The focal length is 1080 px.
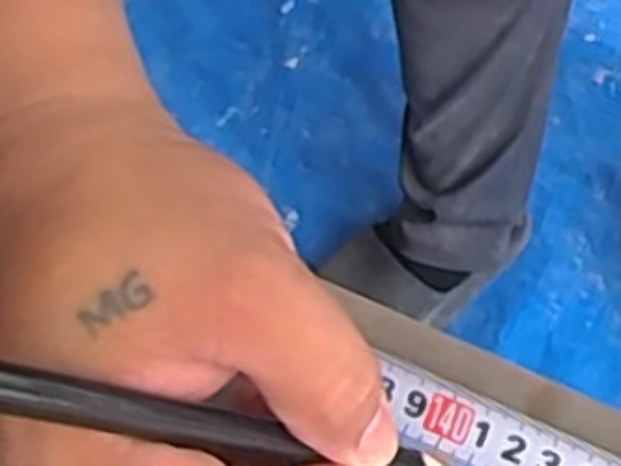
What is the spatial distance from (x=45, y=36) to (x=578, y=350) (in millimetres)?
754

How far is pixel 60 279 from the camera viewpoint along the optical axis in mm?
230

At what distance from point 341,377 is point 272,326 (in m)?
0.019

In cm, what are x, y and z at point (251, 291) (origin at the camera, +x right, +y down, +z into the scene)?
(-1.2, 1.2, 23.1)

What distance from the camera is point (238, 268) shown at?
9.09 inches

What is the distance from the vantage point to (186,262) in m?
0.229

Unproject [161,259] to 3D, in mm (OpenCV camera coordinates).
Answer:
(-30, 5, 229)

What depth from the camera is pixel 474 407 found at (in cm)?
29.2

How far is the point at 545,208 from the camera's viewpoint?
100.1 cm

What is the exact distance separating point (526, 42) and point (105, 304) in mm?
566

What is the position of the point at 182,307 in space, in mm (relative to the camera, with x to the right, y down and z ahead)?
(-26, 15, 229)

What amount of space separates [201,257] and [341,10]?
3.058ft

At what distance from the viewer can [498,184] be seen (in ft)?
2.768

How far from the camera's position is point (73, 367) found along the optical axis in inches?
8.99

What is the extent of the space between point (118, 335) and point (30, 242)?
0.028 metres

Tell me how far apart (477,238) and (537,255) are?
0.108 metres

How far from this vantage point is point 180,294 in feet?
0.750

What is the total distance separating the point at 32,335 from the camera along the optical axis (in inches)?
9.05
